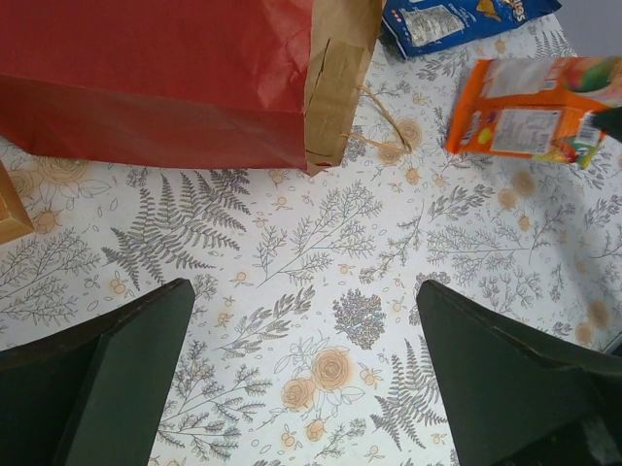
* **the wooden tray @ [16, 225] distance along gripper axis:** 109 mm
* **the bag @ [195, 83] distance along gripper axis:** 90 mm
* **L/R offset from the fingertips to the wooden tray:** left by 223 mm
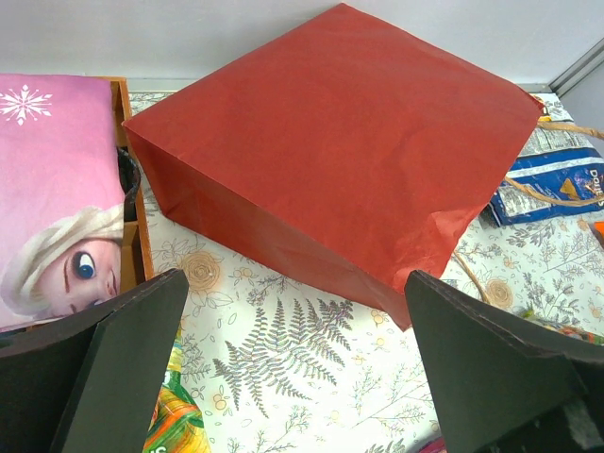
* **the red paper bag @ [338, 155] distance along gripper axis:** 131 mm
* **L/R offset from the fingertips to the red paper bag:** right by 29 mm
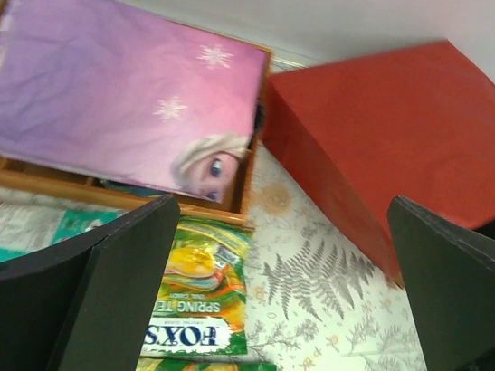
* **the red paper bag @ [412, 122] distance along gripper axis:** 206 mm
* **L/R offset from the fingertips to the teal packet @ [30, 228]:** left by 265 mm
